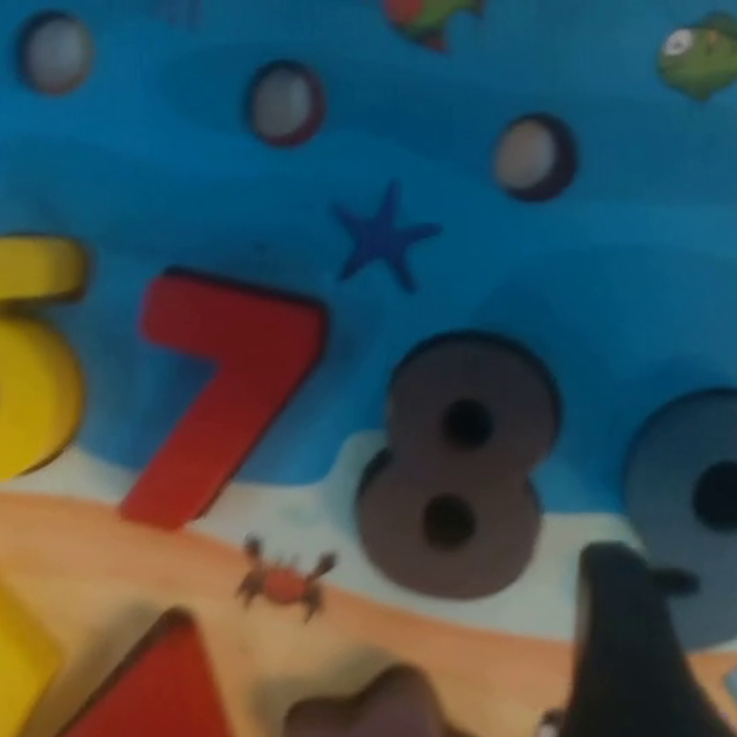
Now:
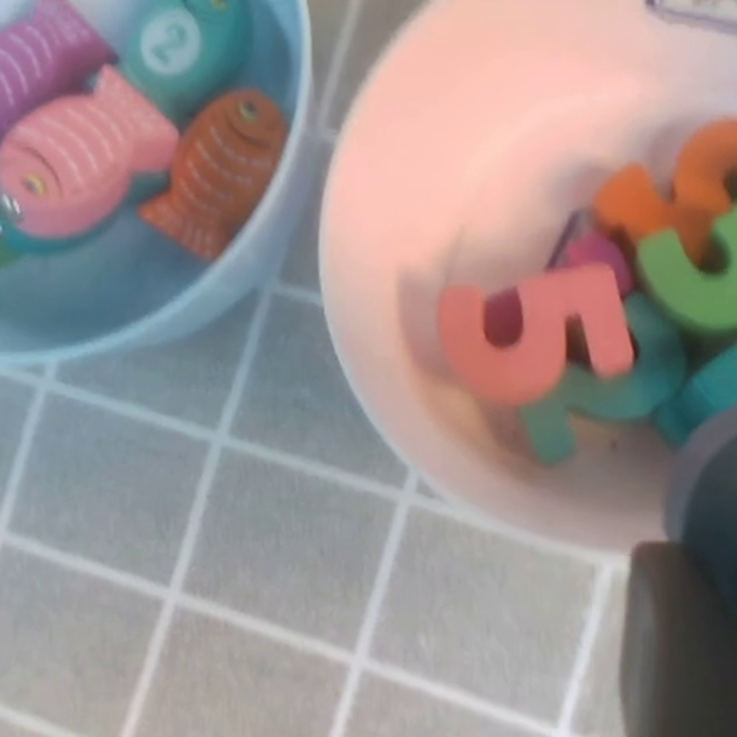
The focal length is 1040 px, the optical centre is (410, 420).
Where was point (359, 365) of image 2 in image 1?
out of view
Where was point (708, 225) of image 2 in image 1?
out of view
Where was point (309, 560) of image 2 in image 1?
out of view
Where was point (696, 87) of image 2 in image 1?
out of view
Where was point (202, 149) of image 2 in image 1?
out of view
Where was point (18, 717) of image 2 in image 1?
out of view
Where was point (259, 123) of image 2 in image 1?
out of view
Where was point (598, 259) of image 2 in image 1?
out of view
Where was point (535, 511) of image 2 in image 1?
out of view
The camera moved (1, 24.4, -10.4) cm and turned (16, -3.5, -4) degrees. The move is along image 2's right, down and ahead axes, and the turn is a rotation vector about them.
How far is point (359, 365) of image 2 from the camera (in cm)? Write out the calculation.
In image 1: out of view, so can't triangulate
Estimated depth ≈ 20.5 cm
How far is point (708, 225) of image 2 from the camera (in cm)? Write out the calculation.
In image 1: out of view, so can't triangulate
Estimated depth ≈ 22.0 cm
